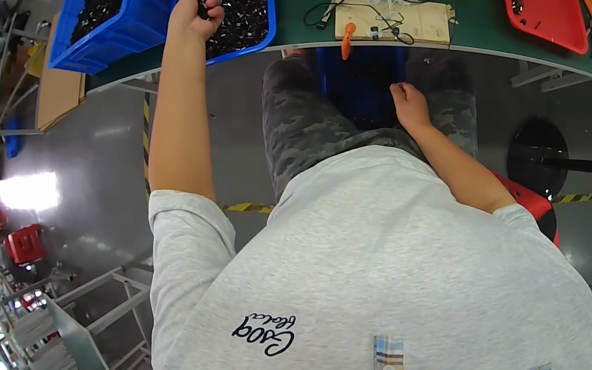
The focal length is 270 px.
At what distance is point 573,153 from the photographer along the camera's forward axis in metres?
0.836

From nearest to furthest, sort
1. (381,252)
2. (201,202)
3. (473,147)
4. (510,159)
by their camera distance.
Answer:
(381,252)
(201,202)
(473,147)
(510,159)

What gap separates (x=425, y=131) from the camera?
47.4cm

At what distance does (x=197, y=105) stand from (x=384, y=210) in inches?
11.45

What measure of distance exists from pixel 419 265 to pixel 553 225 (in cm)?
71.0

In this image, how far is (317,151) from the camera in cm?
56.1

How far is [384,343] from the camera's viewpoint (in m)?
0.181

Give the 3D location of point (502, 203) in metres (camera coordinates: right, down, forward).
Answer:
(0.315, 0.034, 0.325)

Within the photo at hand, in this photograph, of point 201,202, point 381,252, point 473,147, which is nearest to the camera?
point 381,252

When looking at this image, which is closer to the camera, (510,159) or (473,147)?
(473,147)

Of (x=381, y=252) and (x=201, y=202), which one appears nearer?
(x=381, y=252)

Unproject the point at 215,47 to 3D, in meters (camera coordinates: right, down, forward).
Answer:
(-0.161, -0.252, 0.444)

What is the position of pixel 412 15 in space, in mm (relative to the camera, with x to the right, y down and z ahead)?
(190, -293, 363)

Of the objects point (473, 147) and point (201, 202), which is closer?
point (201, 202)

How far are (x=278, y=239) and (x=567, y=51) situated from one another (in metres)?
0.722

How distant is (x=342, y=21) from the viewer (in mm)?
397

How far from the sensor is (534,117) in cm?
91.3

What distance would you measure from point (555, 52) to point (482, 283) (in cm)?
58.2

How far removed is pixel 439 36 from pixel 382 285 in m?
0.401

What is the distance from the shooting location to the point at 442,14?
34.8cm

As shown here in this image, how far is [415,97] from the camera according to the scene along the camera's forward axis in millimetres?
524

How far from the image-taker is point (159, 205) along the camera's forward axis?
0.317 meters

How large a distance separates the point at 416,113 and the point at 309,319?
45.9cm
